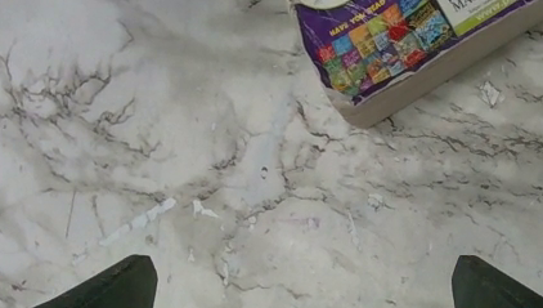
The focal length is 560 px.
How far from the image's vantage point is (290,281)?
0.27 meters

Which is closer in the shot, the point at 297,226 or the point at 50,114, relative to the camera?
the point at 297,226

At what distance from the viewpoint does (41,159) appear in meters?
0.37

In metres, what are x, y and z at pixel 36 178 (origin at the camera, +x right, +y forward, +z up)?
(-0.149, 0.372, -0.016)

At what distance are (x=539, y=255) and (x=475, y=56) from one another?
8.6 centimetres

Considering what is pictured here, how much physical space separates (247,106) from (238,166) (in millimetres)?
32

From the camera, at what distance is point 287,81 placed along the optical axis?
28.3 centimetres

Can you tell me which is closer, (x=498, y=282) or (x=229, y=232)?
(x=498, y=282)

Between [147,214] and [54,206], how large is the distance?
0.249 feet

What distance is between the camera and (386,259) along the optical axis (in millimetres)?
248

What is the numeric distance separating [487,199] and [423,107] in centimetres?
4.9

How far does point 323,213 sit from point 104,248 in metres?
0.14

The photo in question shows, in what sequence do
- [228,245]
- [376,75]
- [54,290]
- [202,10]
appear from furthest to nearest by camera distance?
[54,290] → [202,10] → [228,245] → [376,75]

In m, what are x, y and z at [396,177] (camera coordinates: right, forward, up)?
(0.057, 0.249, -0.011)

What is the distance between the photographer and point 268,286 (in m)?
0.28

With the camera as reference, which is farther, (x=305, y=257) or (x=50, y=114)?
(x=50, y=114)

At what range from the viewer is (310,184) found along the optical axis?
0.27 metres

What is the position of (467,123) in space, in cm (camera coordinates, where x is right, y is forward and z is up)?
(8.5, 23.5, 1.3)

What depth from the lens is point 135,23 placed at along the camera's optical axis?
0.34 meters

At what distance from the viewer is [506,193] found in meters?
0.22

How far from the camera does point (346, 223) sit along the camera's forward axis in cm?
26.0

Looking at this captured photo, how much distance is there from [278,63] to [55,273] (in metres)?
0.20

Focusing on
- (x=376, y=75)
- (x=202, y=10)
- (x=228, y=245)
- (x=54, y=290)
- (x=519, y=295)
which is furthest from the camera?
(x=54, y=290)
